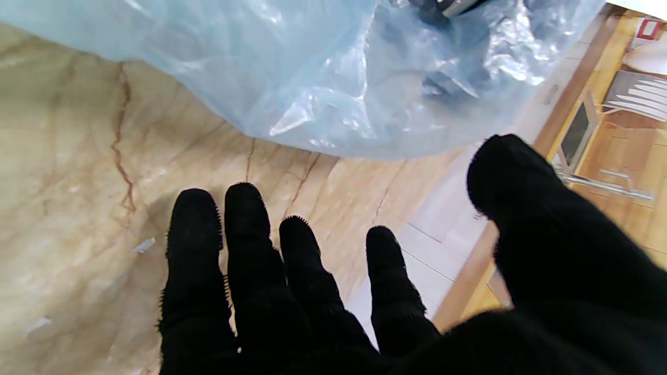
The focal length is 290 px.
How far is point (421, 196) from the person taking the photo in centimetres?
48.9

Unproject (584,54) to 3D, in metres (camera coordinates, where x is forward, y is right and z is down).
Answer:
(0.734, 0.658, -0.346)

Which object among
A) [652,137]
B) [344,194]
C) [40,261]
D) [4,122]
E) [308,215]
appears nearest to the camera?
[4,122]

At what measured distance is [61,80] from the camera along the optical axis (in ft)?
0.286

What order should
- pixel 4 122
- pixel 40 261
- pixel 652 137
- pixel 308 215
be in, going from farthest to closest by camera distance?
pixel 652 137 → pixel 308 215 → pixel 40 261 → pixel 4 122

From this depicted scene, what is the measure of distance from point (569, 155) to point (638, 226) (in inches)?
6.83

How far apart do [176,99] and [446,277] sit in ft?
1.587

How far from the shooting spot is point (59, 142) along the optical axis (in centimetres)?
9.4

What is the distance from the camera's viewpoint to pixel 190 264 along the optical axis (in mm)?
108

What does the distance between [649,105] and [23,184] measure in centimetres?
90.9

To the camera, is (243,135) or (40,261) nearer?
(40,261)

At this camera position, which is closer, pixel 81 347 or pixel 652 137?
pixel 81 347

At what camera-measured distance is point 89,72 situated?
91 millimetres

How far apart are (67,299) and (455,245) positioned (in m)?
0.517

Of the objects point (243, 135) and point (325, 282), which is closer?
point (325, 282)

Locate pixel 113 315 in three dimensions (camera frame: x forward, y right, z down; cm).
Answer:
(14.2, -11.0, 6.5)

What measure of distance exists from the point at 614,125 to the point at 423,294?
1.728 ft

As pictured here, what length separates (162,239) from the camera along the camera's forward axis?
142mm

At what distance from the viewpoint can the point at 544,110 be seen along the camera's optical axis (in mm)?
659

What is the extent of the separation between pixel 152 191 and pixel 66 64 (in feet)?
0.186

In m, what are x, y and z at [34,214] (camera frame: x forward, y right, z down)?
(0.098, -0.105, 0.010)

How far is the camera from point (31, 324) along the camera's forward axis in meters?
0.114

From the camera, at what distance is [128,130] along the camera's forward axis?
108 mm
